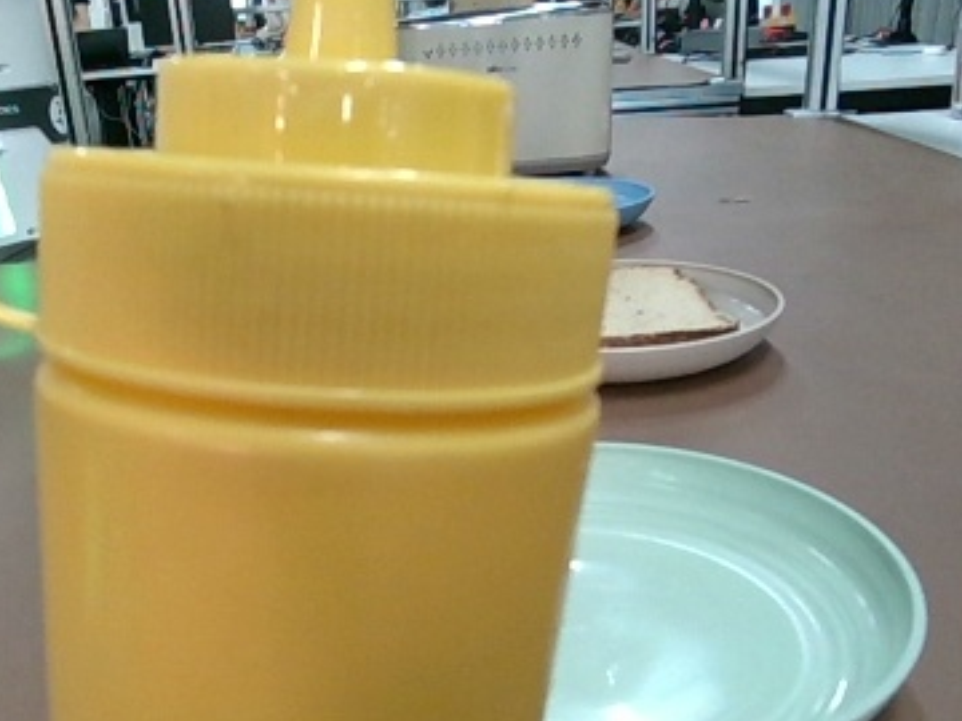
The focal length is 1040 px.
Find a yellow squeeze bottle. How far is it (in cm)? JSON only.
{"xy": [313, 551], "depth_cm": 8.6}
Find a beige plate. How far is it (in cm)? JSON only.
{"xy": [690, 359], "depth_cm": 53.5}
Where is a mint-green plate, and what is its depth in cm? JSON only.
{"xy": [728, 618], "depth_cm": 33.1}
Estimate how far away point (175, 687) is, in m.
0.09
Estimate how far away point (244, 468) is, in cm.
8.4
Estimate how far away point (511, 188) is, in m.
0.08
